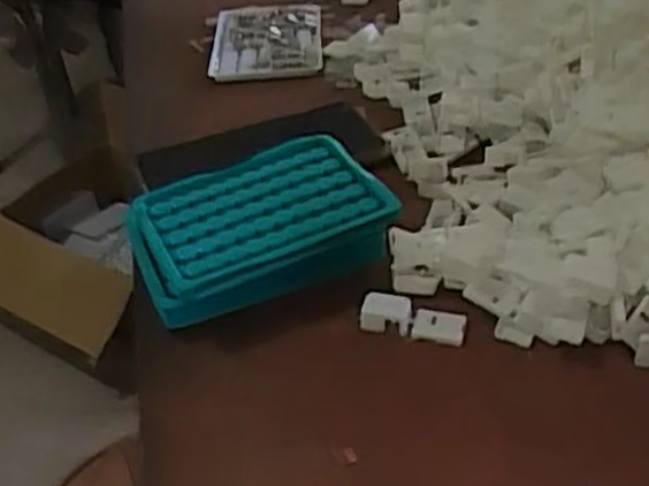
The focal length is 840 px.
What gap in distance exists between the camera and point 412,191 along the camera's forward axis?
1.831ft

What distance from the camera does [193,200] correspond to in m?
0.504

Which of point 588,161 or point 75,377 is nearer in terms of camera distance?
point 588,161

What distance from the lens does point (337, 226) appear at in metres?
0.474

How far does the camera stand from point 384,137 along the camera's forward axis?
2.012 feet

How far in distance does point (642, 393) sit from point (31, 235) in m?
1.363

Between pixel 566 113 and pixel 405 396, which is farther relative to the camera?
pixel 566 113

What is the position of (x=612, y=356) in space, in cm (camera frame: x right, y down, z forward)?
(14.8, 5.8, 43.7)

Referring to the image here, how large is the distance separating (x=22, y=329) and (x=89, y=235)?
262 mm

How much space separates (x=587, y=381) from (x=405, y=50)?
36.9cm

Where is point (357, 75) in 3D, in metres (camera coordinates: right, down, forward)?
(0.027, -0.139, 0.696)

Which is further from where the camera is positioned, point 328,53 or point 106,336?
point 106,336

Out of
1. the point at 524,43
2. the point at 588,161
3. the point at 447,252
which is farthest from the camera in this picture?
the point at 524,43

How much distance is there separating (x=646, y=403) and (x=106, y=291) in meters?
1.194

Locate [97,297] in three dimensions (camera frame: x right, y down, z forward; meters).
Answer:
(-0.403, 0.097, 1.492)

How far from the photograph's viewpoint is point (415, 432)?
40.2 centimetres

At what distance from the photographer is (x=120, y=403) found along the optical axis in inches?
56.60

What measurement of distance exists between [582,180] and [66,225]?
1.402 m

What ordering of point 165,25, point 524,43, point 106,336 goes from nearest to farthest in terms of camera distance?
point 524,43
point 165,25
point 106,336

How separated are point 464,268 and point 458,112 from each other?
173 millimetres

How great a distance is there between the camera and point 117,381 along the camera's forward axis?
58.08 inches

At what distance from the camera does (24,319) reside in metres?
1.548

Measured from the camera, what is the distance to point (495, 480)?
37.8cm
